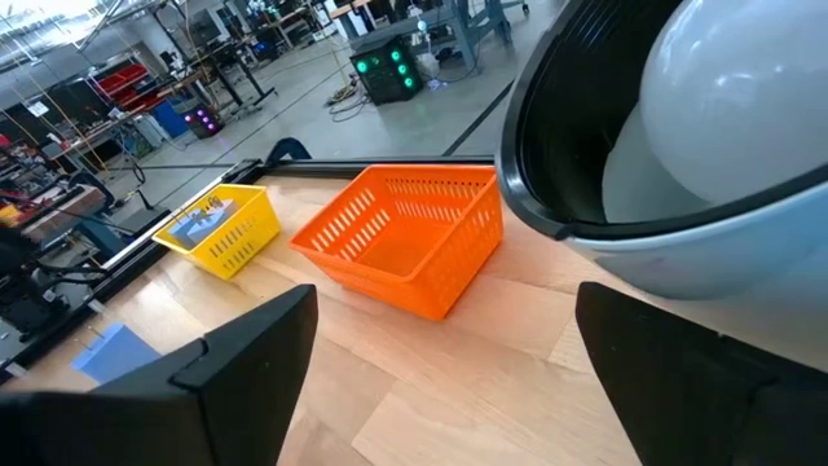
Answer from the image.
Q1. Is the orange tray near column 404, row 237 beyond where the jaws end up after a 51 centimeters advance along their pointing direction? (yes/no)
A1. no

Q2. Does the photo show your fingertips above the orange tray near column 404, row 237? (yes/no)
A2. no

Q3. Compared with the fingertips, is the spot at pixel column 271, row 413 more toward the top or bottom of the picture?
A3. bottom

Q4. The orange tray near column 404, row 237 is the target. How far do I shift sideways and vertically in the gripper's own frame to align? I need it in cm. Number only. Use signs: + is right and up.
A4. [-1.8, -8.3]

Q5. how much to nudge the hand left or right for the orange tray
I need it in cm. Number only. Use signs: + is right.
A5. -1.8

